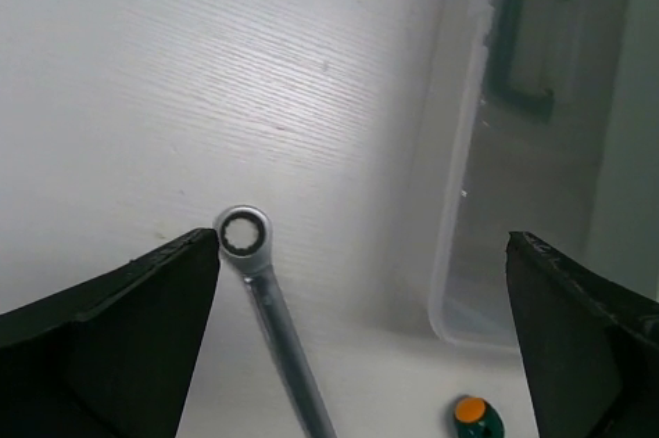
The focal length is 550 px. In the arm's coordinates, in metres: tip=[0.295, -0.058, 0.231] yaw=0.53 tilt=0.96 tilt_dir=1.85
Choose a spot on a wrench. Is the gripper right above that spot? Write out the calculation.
Wrench: pixel (249, 255)
Spot straight below the gripper: (262, 217)
Offset right in the image ≈ -0.008 m
Offset up in the image ≈ -0.024 m
Image right, in the arm's axes = (cos(yaw), sin(yaw)) = (cos(0.53), sin(0.53)) = (0.863, 0.506)
Image up, in the arm's axes = (-sin(yaw), cos(yaw)) = (-0.506, 0.863)
Move = offset right * image right + offset up * image up = -0.008 * (0.863, 0.506) + (-0.024) * (-0.506, 0.863) = (0.005, -0.025) m
Target = tip + move = (0.295, -0.058) + (0.005, -0.025) = (0.300, -0.083) m
Length of the move = sqrt(0.005^2 + (-0.025)^2) = 0.025 m
Lined up (within 0.02 m)? 0.025 >= 0.02, so no
